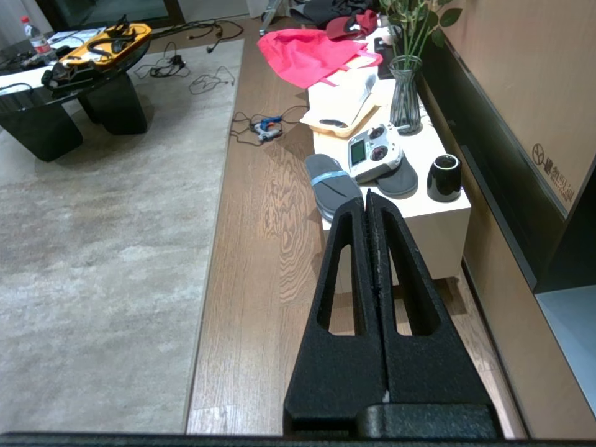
Input: I want to know how far point (45, 95) is from the camera. Reply in plain English.
Output: The distance from the camera to point (45, 95) is 5.8 ft.
Input: How far away does point (239, 223) sit from the point where this was shot? Reply in plain English.
Output: From the look of it, point (239, 223) is 5.3 ft from the camera.
Input: camera to point (357, 170) longer than camera to point (127, 352)? Return a boolean.
Output: false
Input: Find the distance between point (239, 223) and point (357, 170). Reply in plain English.
Output: The segment joining point (239, 223) and point (357, 170) has a length of 2.3 ft.
